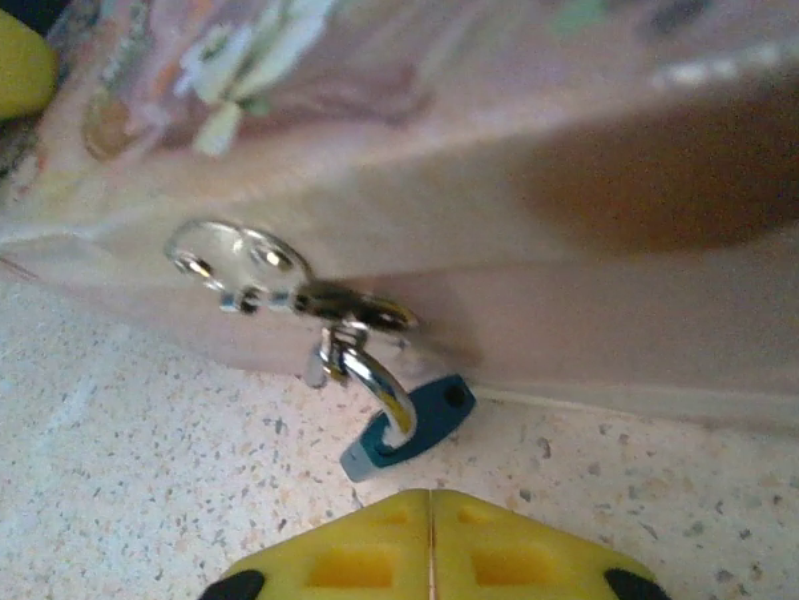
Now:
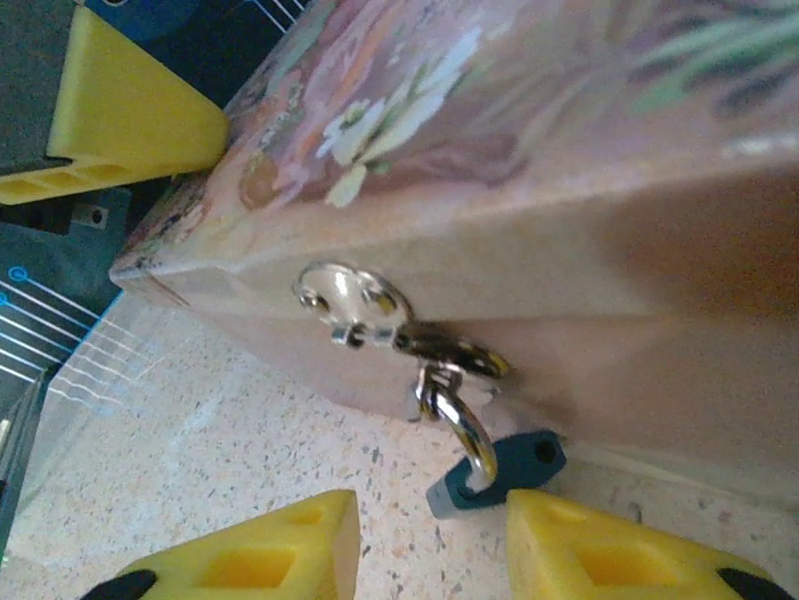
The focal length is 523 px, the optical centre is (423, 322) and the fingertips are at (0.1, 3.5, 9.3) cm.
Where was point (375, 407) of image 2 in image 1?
[274, 372]
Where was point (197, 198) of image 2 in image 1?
[27, 148]
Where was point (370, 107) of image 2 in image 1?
[234, 32]
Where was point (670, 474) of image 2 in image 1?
[574, 403]
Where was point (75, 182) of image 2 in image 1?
out of view
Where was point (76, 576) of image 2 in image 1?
out of view
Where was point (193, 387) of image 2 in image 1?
[55, 379]
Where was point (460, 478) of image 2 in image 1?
[377, 437]
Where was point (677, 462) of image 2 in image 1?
[580, 391]
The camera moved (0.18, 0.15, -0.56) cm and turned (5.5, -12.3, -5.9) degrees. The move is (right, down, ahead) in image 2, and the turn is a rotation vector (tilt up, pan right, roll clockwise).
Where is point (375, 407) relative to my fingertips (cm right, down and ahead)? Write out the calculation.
Match in image 1: (274, 372)
Lens distortion: small
With the camera's turn undone = (274, 372) rotated by (-5.5, 12.3, 5.9) degrees = (382, 411)
Parallax in x = 382 - 375 = 7 px, too small to triangulate
Estimated depth ≈ 16.6 cm
Right of the camera = (x - centre x) · depth / focal length = (375 - 423) · 16.6 / 523 = -1.5 cm
Down from the camera = (y - centre y) · depth / focal length = (407 - 322) · 16.6 / 523 = 2.7 cm
Offset = (right, down, depth) - fingertips = (-1.5, 2.7, 16.6) - (0.1, 3.5, 9.3) = (-1.6, -0.8, 7.3) cm
Between the fingers? no
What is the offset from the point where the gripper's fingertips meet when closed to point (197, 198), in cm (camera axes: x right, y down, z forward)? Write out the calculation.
Match in image 1: (27, 148)
Lens distortion: small
With the camera's turn undone = (27, 148) rotated by (-5.5, 12.3, 5.9) degrees = (203, 191)
Parallax in y = 191 - 198 = -7 px, too small to triangulate
Estimated depth ≈ 13.1 cm
Right of the camera = (x - centre x) · depth / focal length = (197 - 423) · 13.1 / 523 = -5.7 cm
Down from the camera = (y - centre y) · depth / focal length = (198 - 322) · 13.1 / 523 = -3.1 cm
Offset = (right, down, depth) - fingertips = (-5.7, -3.1, 13.1) - (0.1, 3.5, 9.3) = (-5.8, -6.6, 3.8) cm
Between the fingers? no
